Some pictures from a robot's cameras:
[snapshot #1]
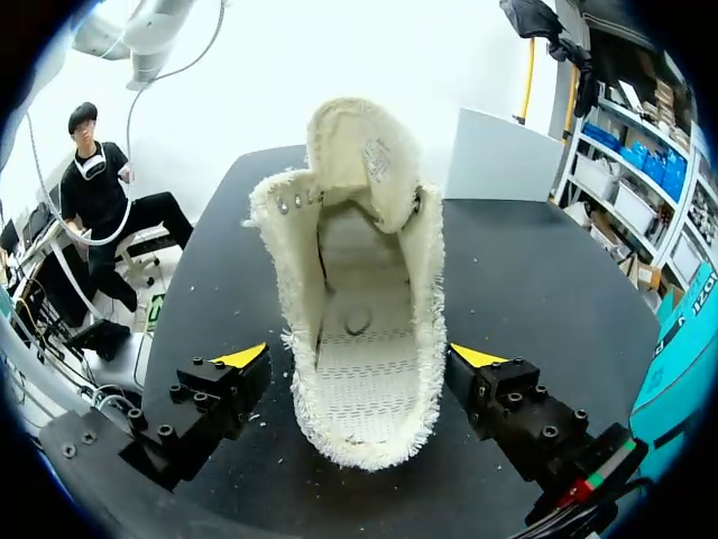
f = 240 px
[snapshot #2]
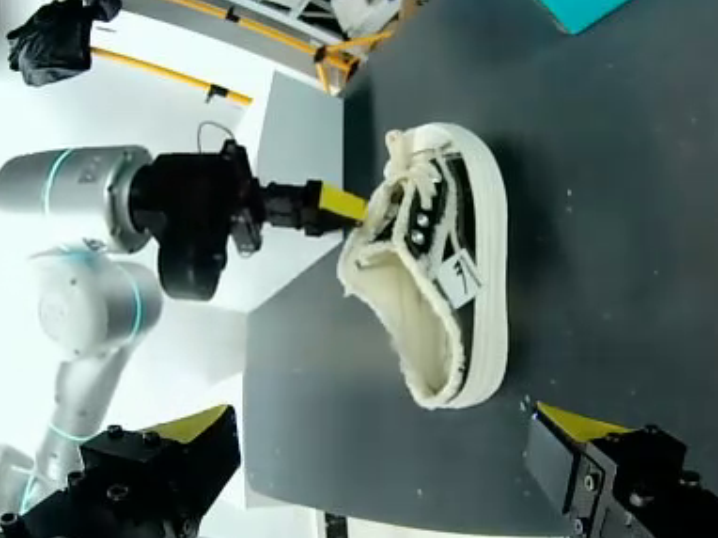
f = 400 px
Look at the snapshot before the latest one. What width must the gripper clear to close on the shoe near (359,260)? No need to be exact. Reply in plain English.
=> Approximately 8 cm.
